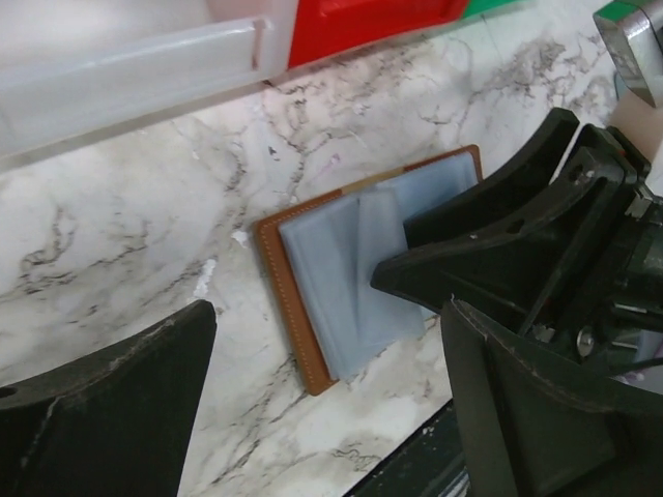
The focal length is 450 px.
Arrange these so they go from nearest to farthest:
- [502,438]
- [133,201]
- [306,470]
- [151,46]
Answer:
[502,438] < [151,46] < [133,201] < [306,470]

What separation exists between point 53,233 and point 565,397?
187 mm

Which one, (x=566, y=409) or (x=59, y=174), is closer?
(x=566, y=409)

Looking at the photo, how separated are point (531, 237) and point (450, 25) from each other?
0.568 feet

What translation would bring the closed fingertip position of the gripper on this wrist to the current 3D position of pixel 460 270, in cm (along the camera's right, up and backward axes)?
(6.4, 1.0, -7.0)

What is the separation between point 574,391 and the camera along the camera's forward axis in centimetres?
7.2

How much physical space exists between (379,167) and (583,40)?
0.863ft

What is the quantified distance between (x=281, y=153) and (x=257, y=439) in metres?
0.151

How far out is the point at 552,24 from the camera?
0.357 meters

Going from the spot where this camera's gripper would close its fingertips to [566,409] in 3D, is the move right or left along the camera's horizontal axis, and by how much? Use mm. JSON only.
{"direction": "right", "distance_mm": 36}

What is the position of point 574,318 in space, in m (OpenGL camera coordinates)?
(0.115, -0.033, -0.205)

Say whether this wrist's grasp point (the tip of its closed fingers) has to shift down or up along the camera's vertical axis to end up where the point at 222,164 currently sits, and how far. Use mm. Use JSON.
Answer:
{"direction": "up", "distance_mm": 61}

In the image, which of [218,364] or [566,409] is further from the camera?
[218,364]

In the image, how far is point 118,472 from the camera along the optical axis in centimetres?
8.6

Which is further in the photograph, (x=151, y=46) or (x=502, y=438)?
(x=151, y=46)

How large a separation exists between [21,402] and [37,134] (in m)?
0.114

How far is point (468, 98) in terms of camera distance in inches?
12.14

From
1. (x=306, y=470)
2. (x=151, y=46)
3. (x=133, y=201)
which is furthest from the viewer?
(x=306, y=470)

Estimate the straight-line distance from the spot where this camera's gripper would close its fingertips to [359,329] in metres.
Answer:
0.110

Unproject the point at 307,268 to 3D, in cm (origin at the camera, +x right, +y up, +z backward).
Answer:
(-1.2, -1.1, -23.4)

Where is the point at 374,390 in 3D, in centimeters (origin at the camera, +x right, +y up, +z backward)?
(2.8, -9.1, -28.3)

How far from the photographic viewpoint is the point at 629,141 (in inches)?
7.42

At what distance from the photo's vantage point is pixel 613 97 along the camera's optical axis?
1.387 feet

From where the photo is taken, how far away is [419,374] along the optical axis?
304mm

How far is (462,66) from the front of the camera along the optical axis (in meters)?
0.302

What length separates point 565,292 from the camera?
8.08 inches

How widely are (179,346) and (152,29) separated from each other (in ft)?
0.473
